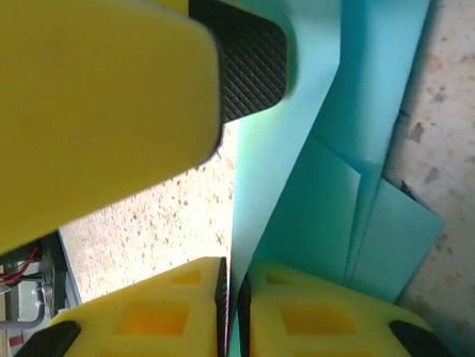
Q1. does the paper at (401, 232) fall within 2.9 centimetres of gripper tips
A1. no

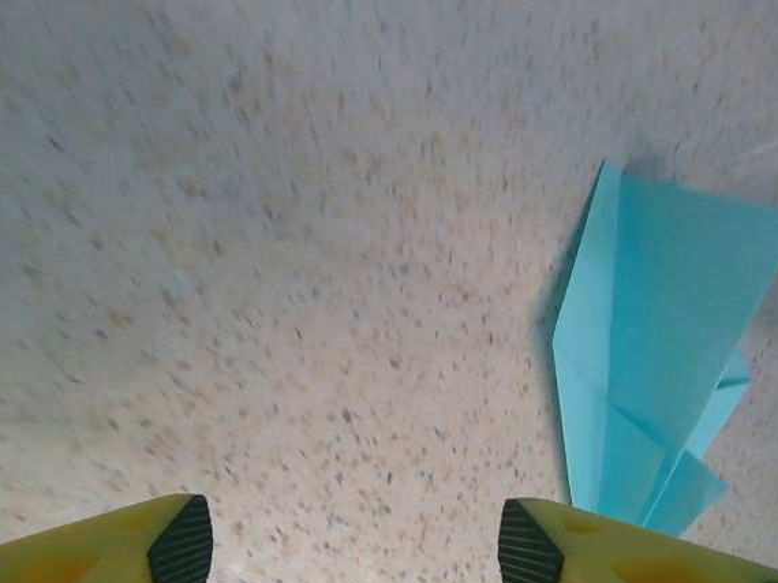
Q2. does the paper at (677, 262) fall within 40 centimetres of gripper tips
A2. yes

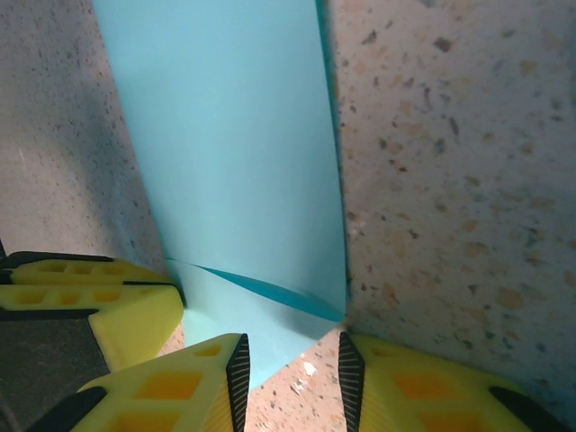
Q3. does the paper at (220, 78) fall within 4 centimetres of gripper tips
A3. no

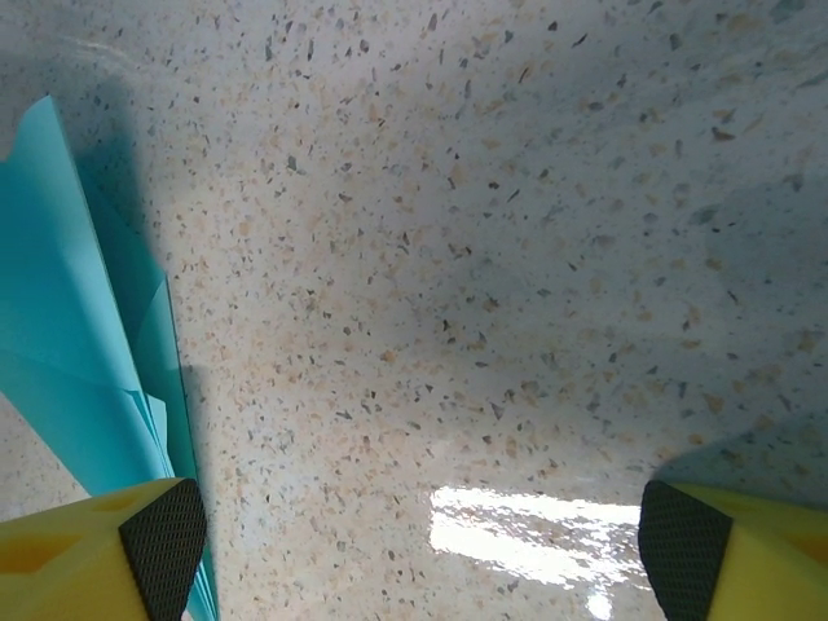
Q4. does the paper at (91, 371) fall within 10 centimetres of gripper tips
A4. no

